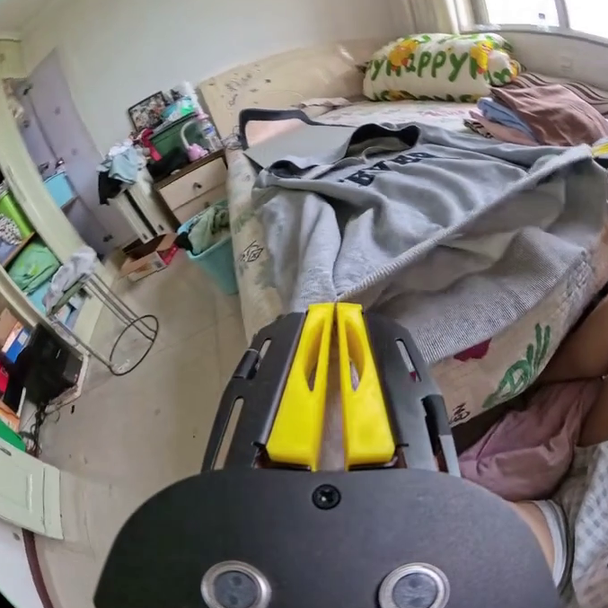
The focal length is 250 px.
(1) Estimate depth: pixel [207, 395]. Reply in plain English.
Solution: Looking through the camera, pixel [207, 395] is about 0.86 meters away.
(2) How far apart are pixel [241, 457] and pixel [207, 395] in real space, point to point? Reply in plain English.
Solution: From pixel [241, 457] to pixel [207, 395] it is 0.92 meters.
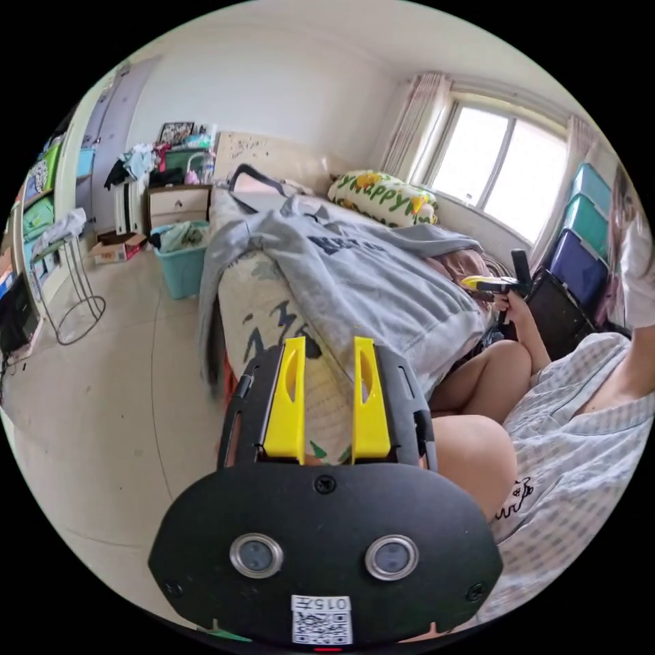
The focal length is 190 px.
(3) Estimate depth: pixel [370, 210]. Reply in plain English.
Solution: Looking through the camera, pixel [370, 210] is about 1.55 meters away.
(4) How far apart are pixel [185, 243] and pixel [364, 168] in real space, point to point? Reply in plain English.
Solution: From pixel [185, 243] to pixel [364, 168] it is 2.49 meters.
